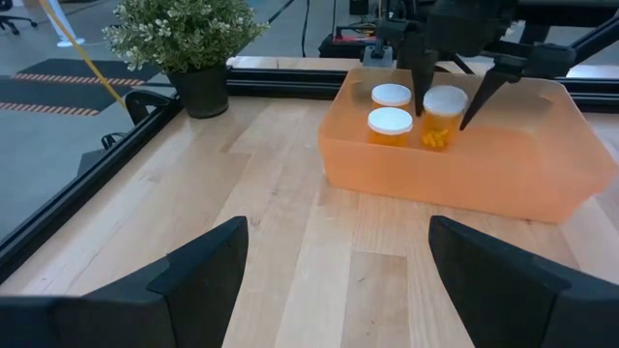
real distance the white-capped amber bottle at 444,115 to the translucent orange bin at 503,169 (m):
0.11
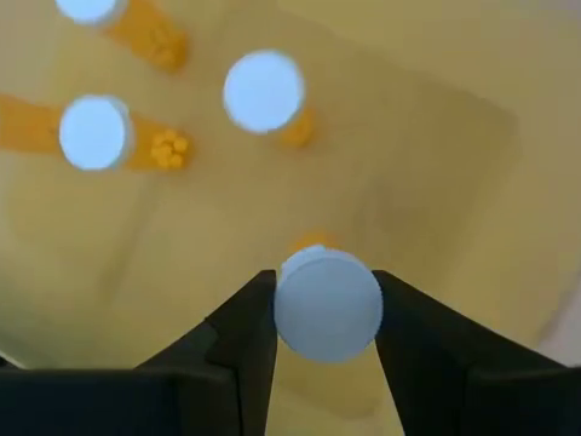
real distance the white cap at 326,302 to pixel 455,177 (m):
0.12
